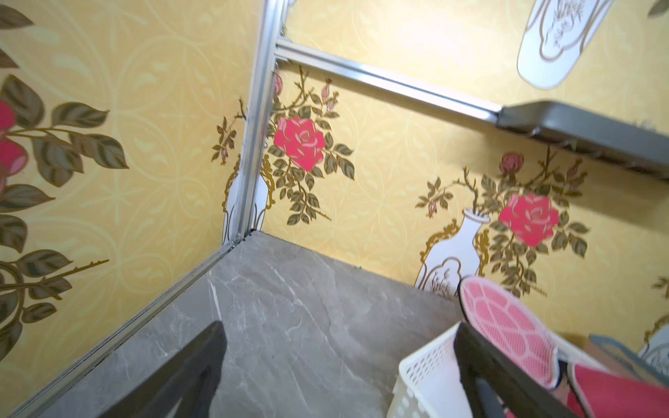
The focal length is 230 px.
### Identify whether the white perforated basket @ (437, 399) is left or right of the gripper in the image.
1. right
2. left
1

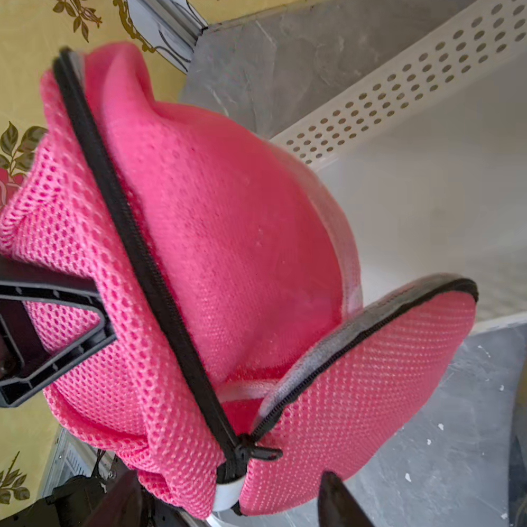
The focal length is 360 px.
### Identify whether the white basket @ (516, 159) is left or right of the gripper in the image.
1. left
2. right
2

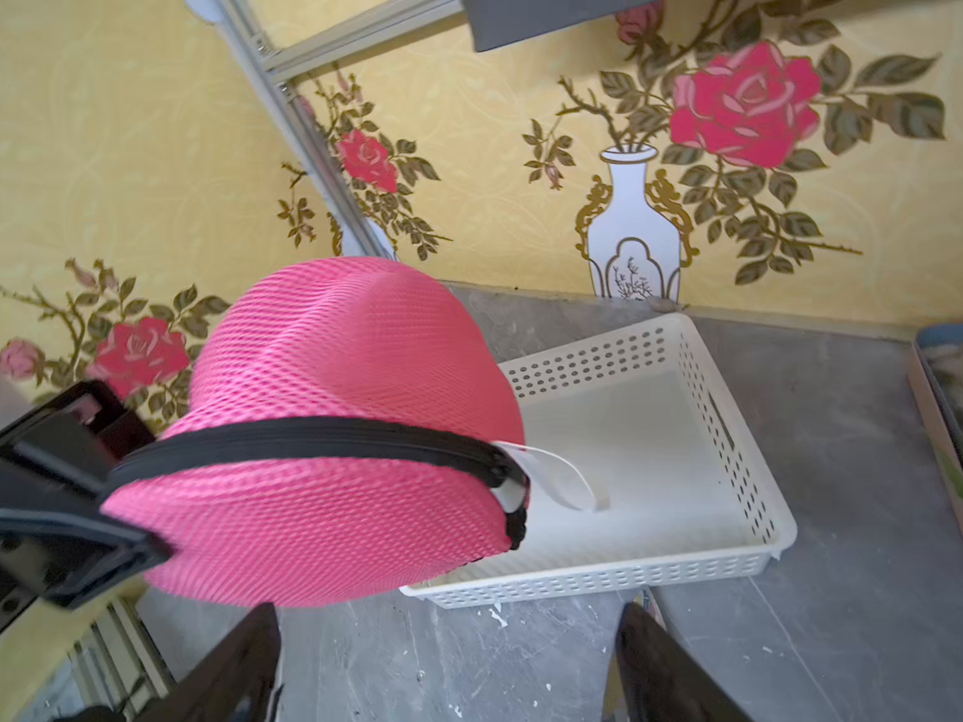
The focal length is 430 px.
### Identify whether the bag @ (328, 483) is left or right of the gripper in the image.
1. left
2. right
1

